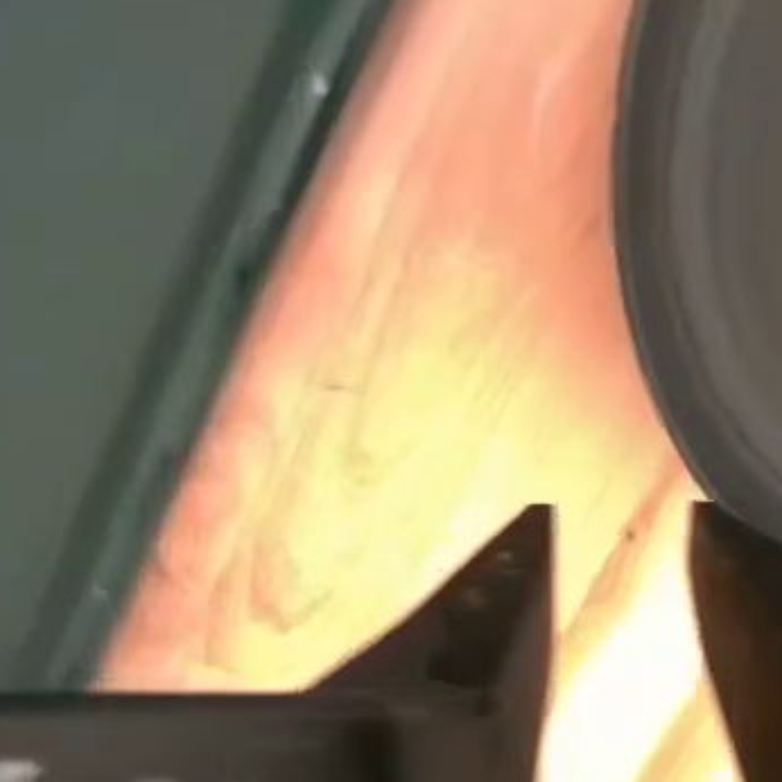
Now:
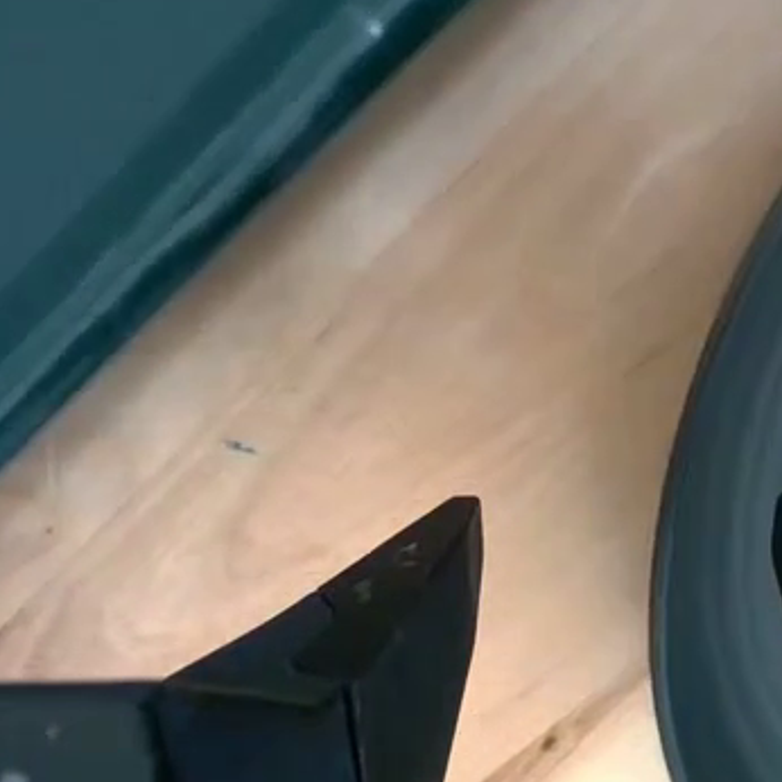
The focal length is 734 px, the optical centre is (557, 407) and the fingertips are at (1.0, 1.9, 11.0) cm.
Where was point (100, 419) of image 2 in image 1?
[238, 403]
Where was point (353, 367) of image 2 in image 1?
[393, 302]
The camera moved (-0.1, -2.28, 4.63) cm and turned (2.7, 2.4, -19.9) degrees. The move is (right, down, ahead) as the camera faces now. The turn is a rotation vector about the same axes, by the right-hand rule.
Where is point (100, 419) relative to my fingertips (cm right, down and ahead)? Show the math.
In image 1: (238, 403)
Lens distortion: small
With the camera's turn undone = (238, 403) rotated by (-2.7, -2.4, 19.9) degrees = (217, 322)
Parallax in x = 217 - 100 = 117 px
Pixels from centre = 217 - 557 = -340 px
Depth = (focal length · move right - pixels from centre · move ahead) / parallax = (734 · (-0.1) - (-340) · 4.63) / 117 = (-73.4 - (-1574.2)) / 117 = 1500.8 / 117 = 12.8 cm
Right of the camera = (x - centre x) · depth / focal length = (100 - 557) · 12.8 / 734 = -8.0 cm
Down from the camera = (y - centre y) · depth / focal length = (419 - 407) · 12.8 / 734 = 0.2 cm
Offset = (right, down, depth) - fingertips = (-8.0, 0.2, 12.8) - (1.0, 1.9, 11.0) = (-9.0, -1.7, 1.8) cm
If I closed now, would that point be between the fingertips? no
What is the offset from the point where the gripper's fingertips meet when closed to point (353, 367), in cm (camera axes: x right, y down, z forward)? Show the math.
In image 1: (393, 302)
Lens distortion: small
With the camera's turn undone = (393, 302) rotated by (-2.7, -2.4, 19.9) degrees = (402, 281)
Parallax in y = 281 - 367 = -86 px
Pixels from centre = 281 - 407 = -126 px
Depth = (focal length · move down - pixels from centre · move ahead) / parallax = (734 · (-2.28) - (-126) · 4.63) / (-86) = (-1673.52 - (-583.38)) / (-86) = -1090.14 / (-86) = 12.7 cm
Right of the camera = (x - centre x) · depth / focal length = (353 - 557) · 12.7 / 734 = -3.5 cm
Down from the camera = (y - centre y) · depth / focal length = (367 - 407) · 12.7 / 734 = -0.7 cm
Offset = (right, down, depth) - fingertips = (-3.5, -0.7, 12.7) - (1.0, 1.9, 11.0) = (-4.5, -2.6, 1.7) cm
If I closed now, would that point be between the fingertips? no
